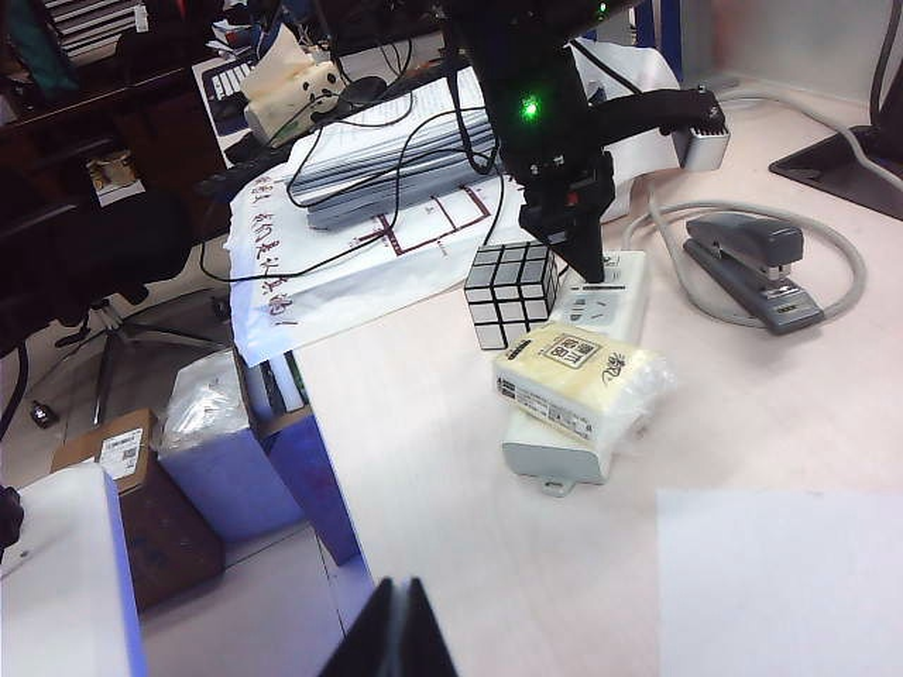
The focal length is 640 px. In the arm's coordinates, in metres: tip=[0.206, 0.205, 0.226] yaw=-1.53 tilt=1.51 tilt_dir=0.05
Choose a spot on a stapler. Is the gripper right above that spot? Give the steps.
Stapler: pixel (756, 264)
Spot straight below the gripper: below the picture
Gap right in the picture ≈ 0.166 m
Gap up in the picture ≈ 0.321 m
Picture right, in the arm's axes = (cos(yaw), sin(yaw)) = (cos(-1.53), sin(-1.53)) = (0.041, -0.999)
Picture up, in the arm's axes = (-sin(yaw), cos(yaw)) = (0.999, 0.041)
Move = gap right × picture right + gap up × picture up = 0.166 × (0.041, -0.999) + 0.321 × (0.999, 0.041) = (0.327, -0.153) m
Target = tip + move = (0.206, 0.205) + (0.327, -0.153) = (0.533, 0.052) m
Length of the move = √(0.327² + (-0.153)²) = 0.361 m
Lined up (within 0.02 m)? 0.361 ≥ 0.02, so no
